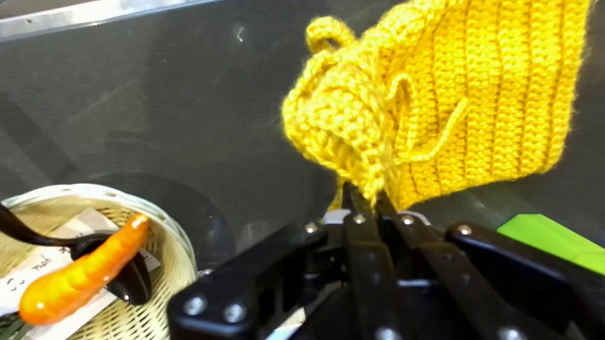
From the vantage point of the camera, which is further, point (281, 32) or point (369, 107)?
point (281, 32)

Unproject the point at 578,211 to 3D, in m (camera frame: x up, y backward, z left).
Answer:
(-0.043, -0.359, -0.284)

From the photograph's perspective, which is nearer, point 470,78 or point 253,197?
point 470,78

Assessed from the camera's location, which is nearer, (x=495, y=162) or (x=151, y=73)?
(x=495, y=162)

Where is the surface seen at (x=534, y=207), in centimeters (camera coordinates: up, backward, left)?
(-3.8, -35.0, -23.2)

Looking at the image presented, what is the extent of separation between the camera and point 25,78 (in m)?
0.24

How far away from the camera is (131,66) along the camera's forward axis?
24.8 cm

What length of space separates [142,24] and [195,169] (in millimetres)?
113

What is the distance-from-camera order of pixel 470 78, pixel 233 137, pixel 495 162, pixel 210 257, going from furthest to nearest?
pixel 210 257 > pixel 233 137 > pixel 495 162 > pixel 470 78

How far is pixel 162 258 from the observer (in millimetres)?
283

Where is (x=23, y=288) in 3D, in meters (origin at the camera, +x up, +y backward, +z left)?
(-0.091, -0.266, 0.214)

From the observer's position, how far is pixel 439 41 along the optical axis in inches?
7.78

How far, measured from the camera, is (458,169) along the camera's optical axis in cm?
23.5

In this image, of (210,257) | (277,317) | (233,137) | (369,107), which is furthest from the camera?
(210,257)

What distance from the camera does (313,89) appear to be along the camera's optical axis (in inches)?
6.15

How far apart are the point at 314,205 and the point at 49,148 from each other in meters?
0.22

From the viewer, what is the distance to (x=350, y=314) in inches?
3.35

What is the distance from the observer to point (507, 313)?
0.246 ft

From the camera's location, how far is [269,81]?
0.26 m

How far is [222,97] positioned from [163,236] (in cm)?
11.3

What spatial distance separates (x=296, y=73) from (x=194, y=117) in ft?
0.28

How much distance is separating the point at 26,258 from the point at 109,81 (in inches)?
6.19

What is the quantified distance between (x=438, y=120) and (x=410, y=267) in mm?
130
